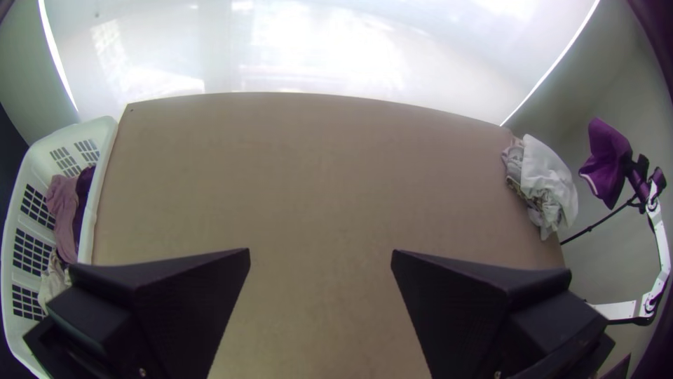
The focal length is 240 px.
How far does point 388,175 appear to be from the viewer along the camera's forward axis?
435 mm

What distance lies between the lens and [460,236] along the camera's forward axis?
1.341 ft

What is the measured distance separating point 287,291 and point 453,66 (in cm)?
87.9

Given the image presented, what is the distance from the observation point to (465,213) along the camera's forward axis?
17.26 inches

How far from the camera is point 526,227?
18.76 inches

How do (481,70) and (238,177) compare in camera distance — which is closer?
(238,177)

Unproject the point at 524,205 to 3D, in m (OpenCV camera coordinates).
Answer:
(0.589, 0.033, 0.512)

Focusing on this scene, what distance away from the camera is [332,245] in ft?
1.148

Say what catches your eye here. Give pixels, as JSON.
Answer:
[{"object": "thin pole", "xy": [592, 227]}]

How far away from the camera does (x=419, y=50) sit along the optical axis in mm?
639

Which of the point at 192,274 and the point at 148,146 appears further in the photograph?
the point at 148,146

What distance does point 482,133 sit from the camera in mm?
611

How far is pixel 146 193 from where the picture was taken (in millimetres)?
317

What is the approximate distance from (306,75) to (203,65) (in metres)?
0.325

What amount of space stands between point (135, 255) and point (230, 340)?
0.184 meters

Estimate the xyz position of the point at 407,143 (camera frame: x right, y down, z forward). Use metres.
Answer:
(0.190, -0.110, 0.491)

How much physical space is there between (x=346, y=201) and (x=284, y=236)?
11.7 cm

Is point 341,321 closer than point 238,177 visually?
Yes
